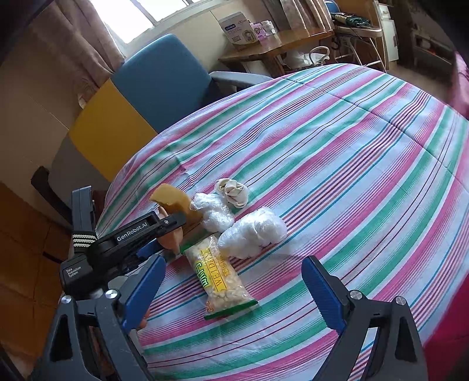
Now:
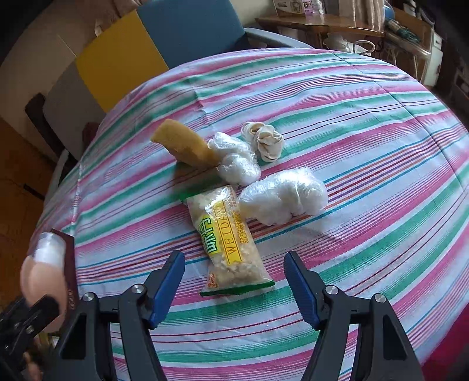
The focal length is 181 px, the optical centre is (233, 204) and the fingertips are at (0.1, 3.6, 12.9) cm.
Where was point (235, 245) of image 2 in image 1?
[220, 278]
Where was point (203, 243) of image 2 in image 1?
[200, 281]
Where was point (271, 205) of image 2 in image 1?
[240, 244]
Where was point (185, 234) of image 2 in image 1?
[189, 277]
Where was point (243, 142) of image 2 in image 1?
[216, 198]
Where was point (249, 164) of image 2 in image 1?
[222, 216]
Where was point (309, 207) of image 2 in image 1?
[270, 238]
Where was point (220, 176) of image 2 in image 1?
[205, 229]
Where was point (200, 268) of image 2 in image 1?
[203, 300]
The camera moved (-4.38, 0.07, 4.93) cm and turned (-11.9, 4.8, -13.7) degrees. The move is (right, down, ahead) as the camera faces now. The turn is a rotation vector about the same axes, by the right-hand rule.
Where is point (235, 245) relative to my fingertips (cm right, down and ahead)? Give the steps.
Same point in image 1: (220, 278)
Lens distortion: small
Corrected for the turn = (220, 278) rotated by (11.9, -4.8, 13.7) degrees = (194, 231)
Disparity in x = 194 - 235 = -41 px
Pixels from centre = 194 - 233 = -39 px
Depth = (focal length × move right - pixels from centre × move ahead) / disparity = (181 × (-4.38) - (-39) × 4.93) / (-41) = (-792.78 - (-192.27)) / (-41) = -600.51 / (-41) = 14.6 cm
Right of the camera = (x - centre x) × depth / focal length = (235 - 233) × 14.6 / 181 = 0.2 cm
Down from the camera = (y - centre y) × depth / focal length = (245 - 204) × 14.6 / 181 = 3.3 cm
From the fingertips = (right, down, depth) - fingertips = (0.2, 3.3, 14.6) - (0.1, 3.6, 12.9) = (0.1, -0.3, 1.7) cm
Between the fingers? no
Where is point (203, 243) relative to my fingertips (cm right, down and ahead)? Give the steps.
Same point in image 1: (200, 281)
Lens distortion: too large to triangulate
Depth ≈ 14.9 cm
Right of the camera = (x - centre x) × depth / focal length = (203 - 233) × 14.9 / 181 = -2.5 cm
Down from the camera = (y - centre y) × depth / focal length = (243 - 204) × 14.9 / 181 = 3.2 cm
From the fingertips = (right, down, depth) - fingertips = (-2.5, 3.2, 14.9) - (0.1, 3.6, 12.9) = (-2.6, -0.4, 2.0) cm
Between the fingers? no
